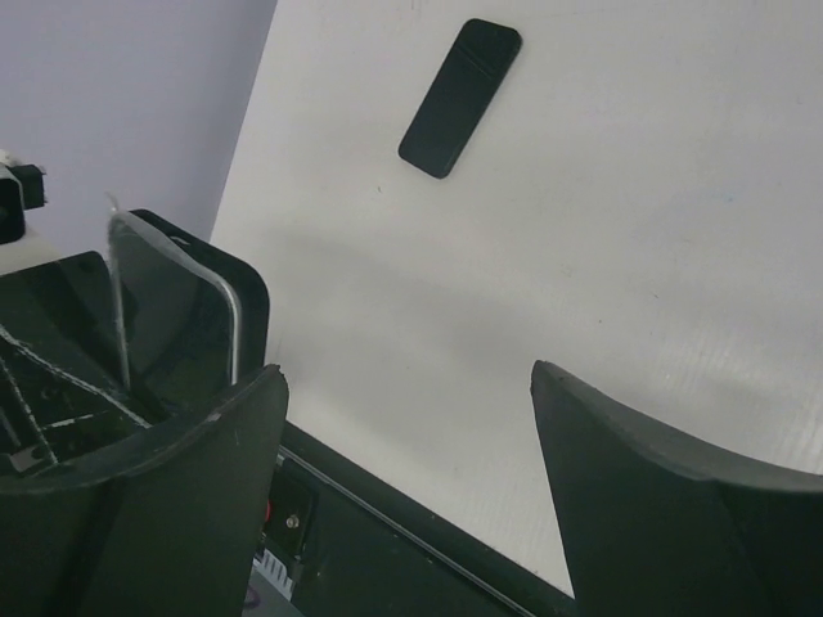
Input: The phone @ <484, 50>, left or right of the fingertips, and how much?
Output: 6.7 cm right
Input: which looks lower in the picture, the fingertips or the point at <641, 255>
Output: The fingertips
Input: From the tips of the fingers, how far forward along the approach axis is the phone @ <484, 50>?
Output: Around 40.3 cm
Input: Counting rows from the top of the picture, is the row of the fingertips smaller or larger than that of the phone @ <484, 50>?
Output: Larger
